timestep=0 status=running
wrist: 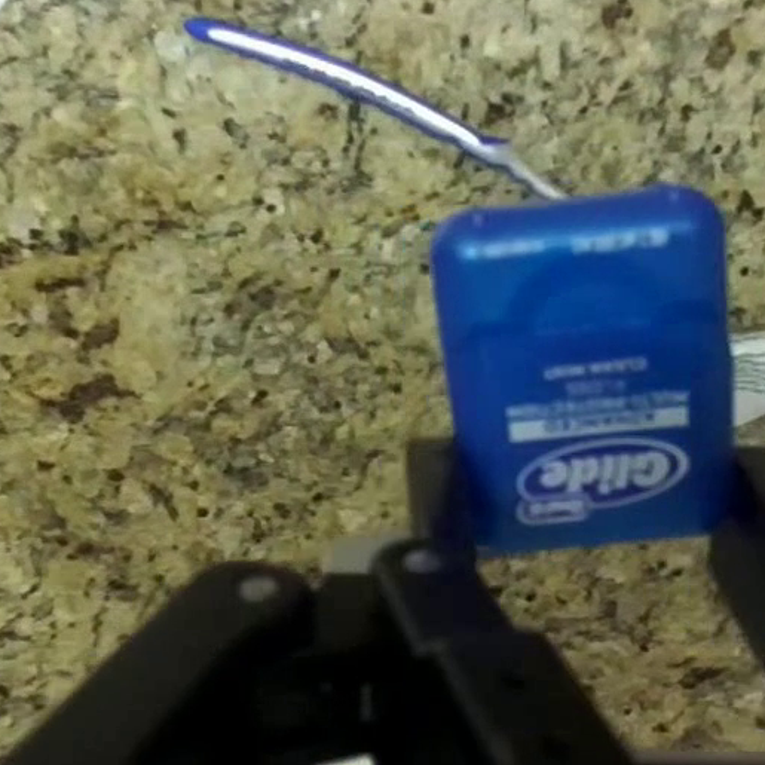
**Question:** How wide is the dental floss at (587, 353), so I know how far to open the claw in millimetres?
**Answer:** 41 millimeters

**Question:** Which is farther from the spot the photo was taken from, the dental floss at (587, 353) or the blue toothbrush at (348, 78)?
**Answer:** the blue toothbrush

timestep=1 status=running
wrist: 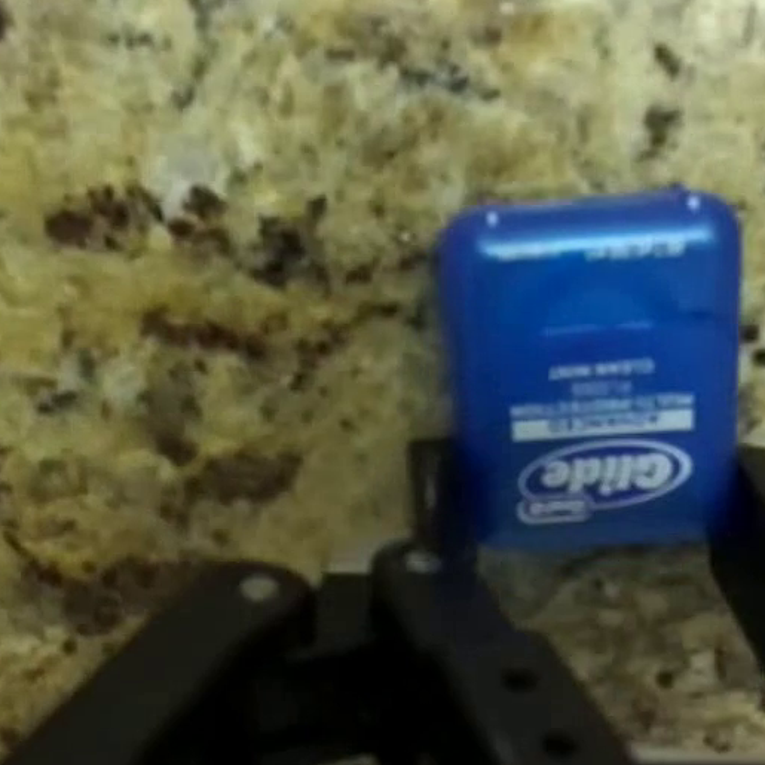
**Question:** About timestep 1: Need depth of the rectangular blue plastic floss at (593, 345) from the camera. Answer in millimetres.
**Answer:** 148 millimeters

